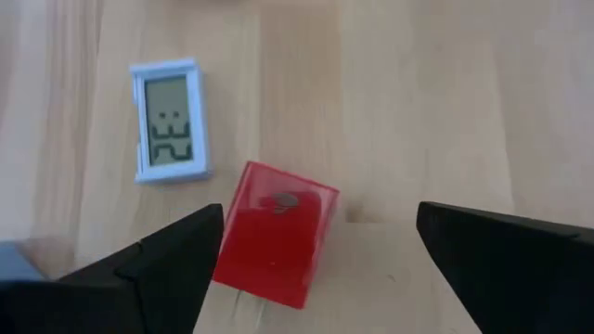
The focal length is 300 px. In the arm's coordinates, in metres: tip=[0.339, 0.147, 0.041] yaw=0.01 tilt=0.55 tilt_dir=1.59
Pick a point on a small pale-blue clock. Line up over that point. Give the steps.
Small pale-blue clock: pixel (169, 121)
Where the gripper would land: (319, 219)
Gap right in the picture: about -0.076 m
Gap up in the picture: about 0.050 m
Picture right, in the arm's axes = (cos(yaw), sin(yaw)) = (cos(0.01), sin(0.01)) = (1.000, 0.010)
Picture up, in the arm's axes = (-sin(yaw), cos(yaw)) = (-0.010, 1.000)
Move = gap right * picture right + gap up * picture up = -0.076 * (1.000, 0.010) + 0.050 * (-0.010, 1.000) = (-0.076, 0.049) m
Goal = tip + move = (0.339, 0.147) + (-0.076, 0.049) = (0.263, 0.196) m
Length of the move = sqrt((-0.076)^2 + 0.049^2) = 0.090 m
Lined up before moving (within 0.02 m)? 0.090 >= 0.02, so no
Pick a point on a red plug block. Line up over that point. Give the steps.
Red plug block: pixel (277, 231)
Where the gripper would land: (319, 219)
Gap right in the picture: about -0.018 m
Gap up in the picture: about -0.005 m
Picture right, in the arm's axes = (cos(yaw), sin(yaw)) = (cos(0.01), sin(0.01)) = (1.000, 0.010)
Picture up, in the arm's axes = (-sin(yaw), cos(yaw)) = (-0.010, 1.000)
Move = gap right * picture right + gap up * picture up = -0.018 * (1.000, 0.010) + (-0.005) * (-0.010, 1.000) = (-0.018, -0.005) m
Goal = tip + move = (0.339, 0.147) + (-0.018, -0.005) = (0.321, 0.142) m
Length of the move = sqrt((-0.018)^2 + (-0.005)^2) = 0.019 m
Lined up before moving (within 0.02 m)? 0.019 < 0.02, so yes
